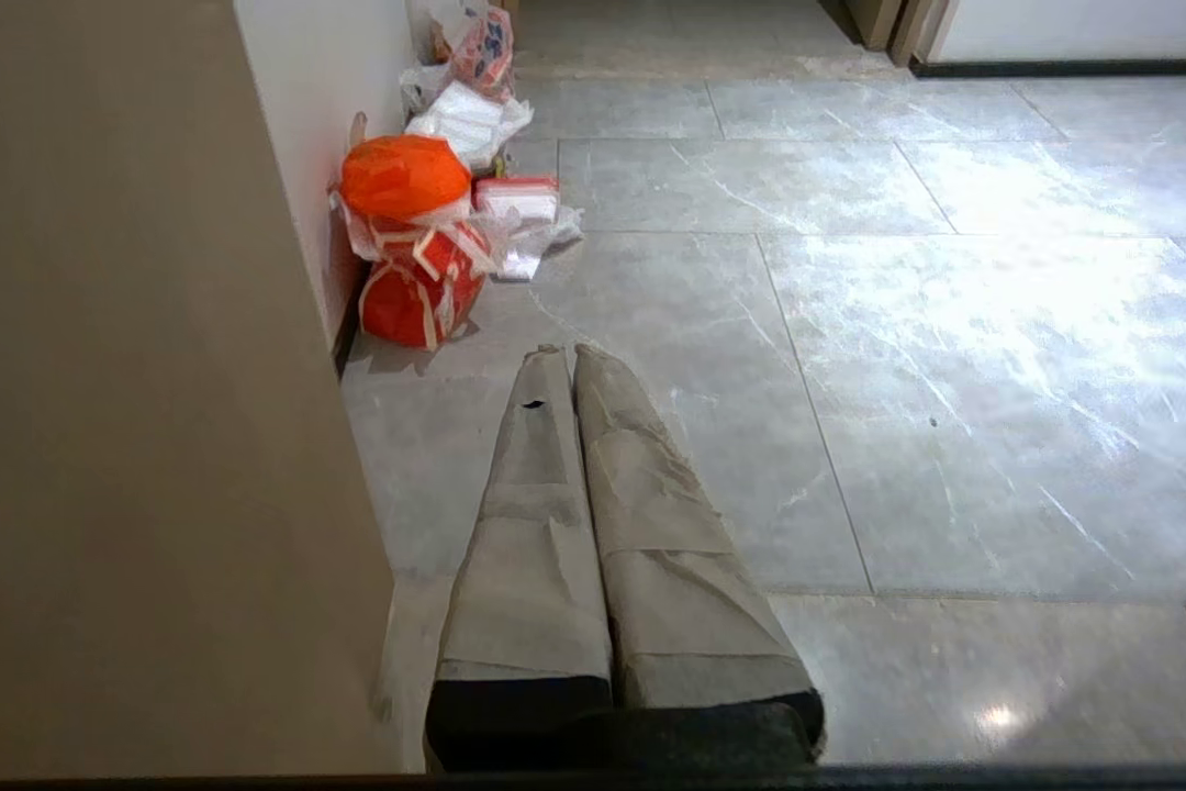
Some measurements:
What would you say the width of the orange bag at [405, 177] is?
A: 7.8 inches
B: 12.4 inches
A

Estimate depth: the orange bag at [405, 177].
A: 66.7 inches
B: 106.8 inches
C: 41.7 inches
C

